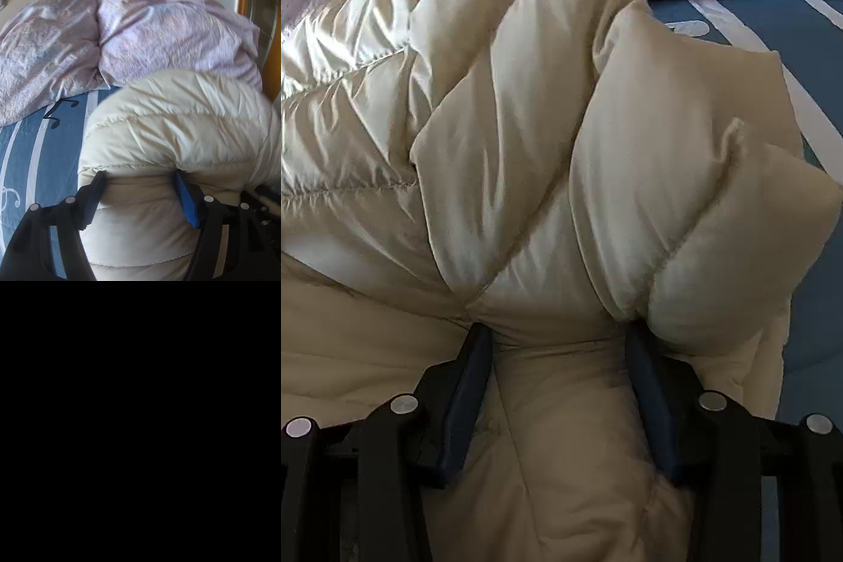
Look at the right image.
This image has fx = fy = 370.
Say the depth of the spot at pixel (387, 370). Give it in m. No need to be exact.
0.11 metres from the camera.
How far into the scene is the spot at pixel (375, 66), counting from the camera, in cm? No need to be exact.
Close to 9 centimetres.
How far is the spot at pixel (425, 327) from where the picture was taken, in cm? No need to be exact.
Around 11 centimetres.
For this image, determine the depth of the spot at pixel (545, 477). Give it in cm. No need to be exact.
Around 9 centimetres.
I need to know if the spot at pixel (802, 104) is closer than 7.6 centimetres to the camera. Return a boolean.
False
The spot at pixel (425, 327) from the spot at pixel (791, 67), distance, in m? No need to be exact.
Approximately 0.27 metres.
